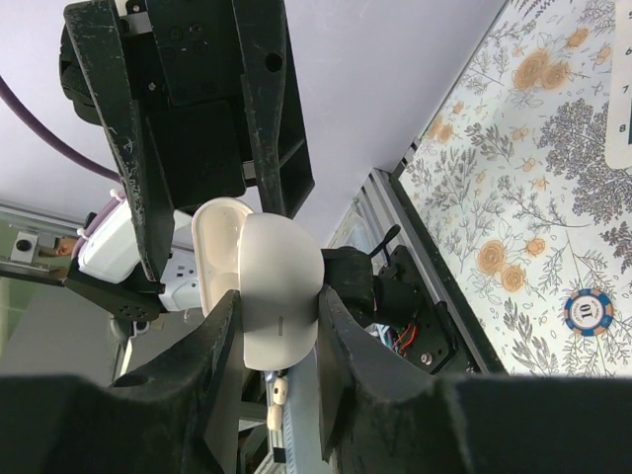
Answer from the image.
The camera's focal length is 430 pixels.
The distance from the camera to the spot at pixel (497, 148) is 525mm.
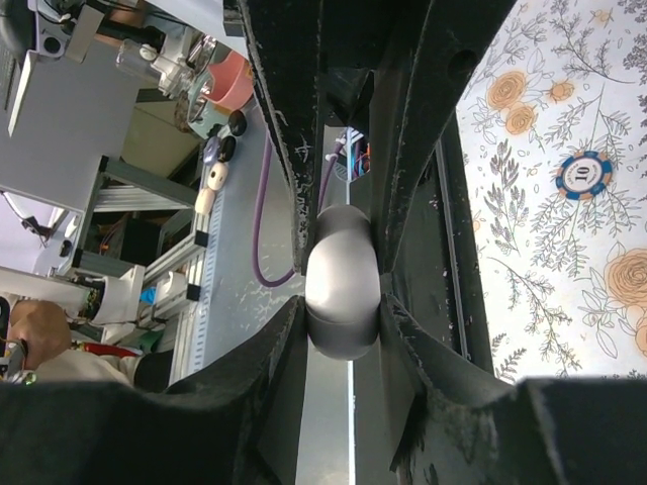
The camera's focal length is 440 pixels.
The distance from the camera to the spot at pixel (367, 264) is 135mm.
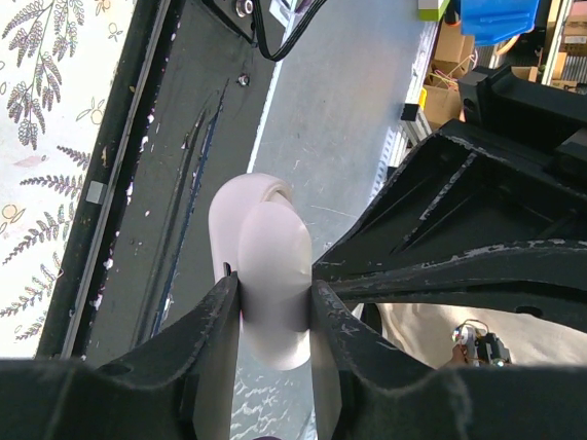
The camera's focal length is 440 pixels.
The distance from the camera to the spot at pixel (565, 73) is 3586mm.
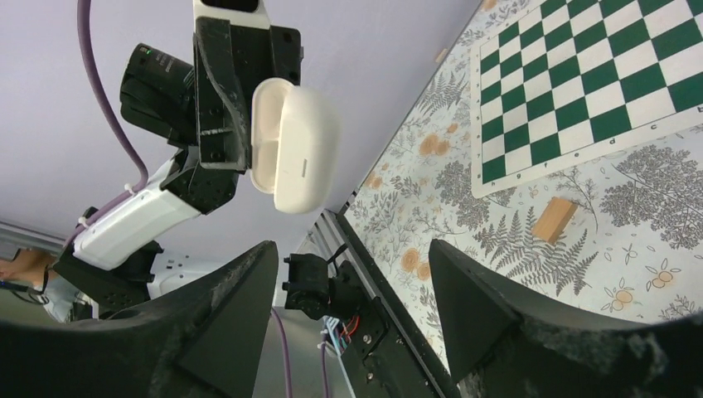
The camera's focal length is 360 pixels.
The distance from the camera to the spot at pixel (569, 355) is 53mm.
